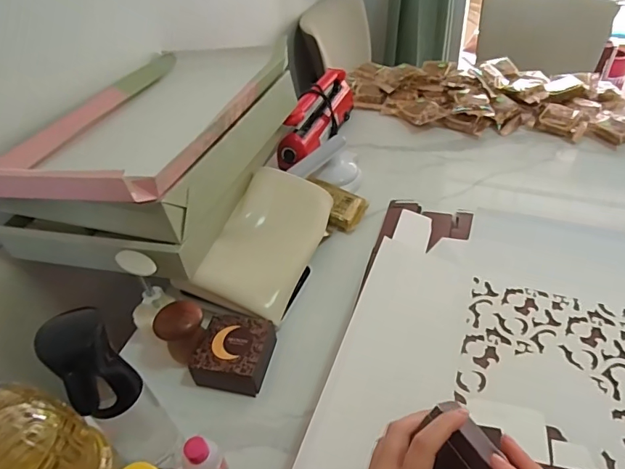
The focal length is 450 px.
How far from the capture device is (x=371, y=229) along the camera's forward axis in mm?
807

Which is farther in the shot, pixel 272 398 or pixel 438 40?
pixel 438 40

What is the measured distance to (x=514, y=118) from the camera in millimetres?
998

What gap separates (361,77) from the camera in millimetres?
1200

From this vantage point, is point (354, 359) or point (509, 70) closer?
point (354, 359)

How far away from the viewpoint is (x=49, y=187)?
57.4 centimetres

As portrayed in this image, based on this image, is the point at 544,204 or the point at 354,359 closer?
the point at 354,359

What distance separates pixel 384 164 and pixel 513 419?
0.581 metres

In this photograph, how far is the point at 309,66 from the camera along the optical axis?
1479 mm

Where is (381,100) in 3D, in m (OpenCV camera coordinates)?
(0.177, -0.341, 1.133)

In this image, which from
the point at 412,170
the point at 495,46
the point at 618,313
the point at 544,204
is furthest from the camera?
the point at 495,46

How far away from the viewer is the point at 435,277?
662 millimetres

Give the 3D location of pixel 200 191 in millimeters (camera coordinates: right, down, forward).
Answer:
(-152, -59, 630)

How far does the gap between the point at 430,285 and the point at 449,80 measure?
656mm

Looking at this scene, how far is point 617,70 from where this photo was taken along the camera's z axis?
2.311 meters

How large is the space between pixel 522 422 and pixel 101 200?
544 mm

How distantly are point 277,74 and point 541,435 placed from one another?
2.230ft

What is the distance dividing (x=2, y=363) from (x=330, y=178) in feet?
1.891

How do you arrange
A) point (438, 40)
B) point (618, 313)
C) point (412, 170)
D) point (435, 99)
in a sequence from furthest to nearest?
point (438, 40) > point (435, 99) > point (412, 170) > point (618, 313)

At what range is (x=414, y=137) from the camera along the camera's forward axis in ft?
3.312

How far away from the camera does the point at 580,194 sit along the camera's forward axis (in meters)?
0.805

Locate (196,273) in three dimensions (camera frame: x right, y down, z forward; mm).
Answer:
(-164, 55, 654)

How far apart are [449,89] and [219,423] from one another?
90.6 cm
